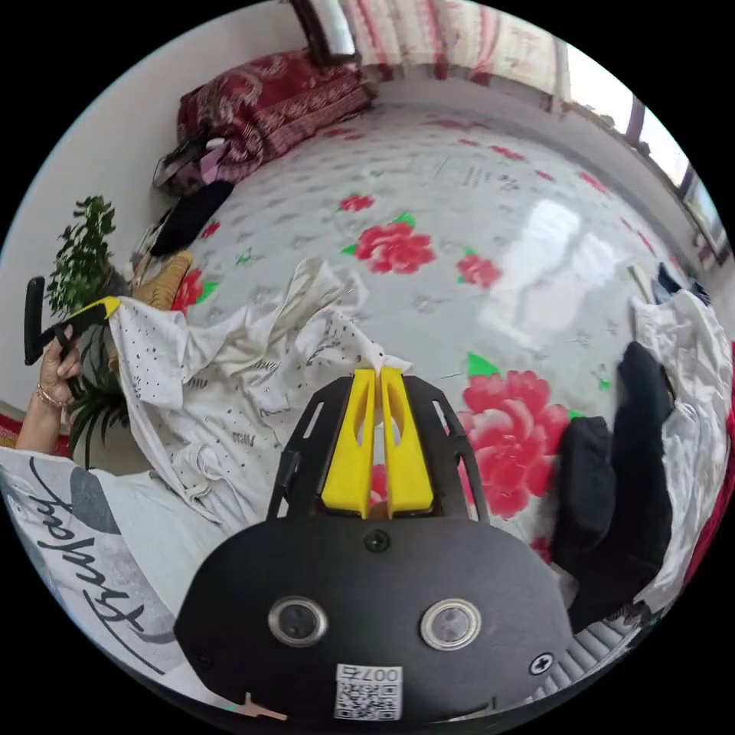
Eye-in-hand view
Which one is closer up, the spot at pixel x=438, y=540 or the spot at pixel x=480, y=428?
the spot at pixel x=438, y=540
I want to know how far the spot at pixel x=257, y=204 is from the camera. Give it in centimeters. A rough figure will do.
43cm
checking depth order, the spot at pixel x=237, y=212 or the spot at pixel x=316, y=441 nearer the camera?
the spot at pixel x=316, y=441
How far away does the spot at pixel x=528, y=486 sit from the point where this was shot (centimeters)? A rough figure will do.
21cm
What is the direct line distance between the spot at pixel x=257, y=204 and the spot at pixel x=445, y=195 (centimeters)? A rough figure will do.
48cm
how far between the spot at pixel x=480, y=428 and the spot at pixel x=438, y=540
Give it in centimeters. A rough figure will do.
23cm
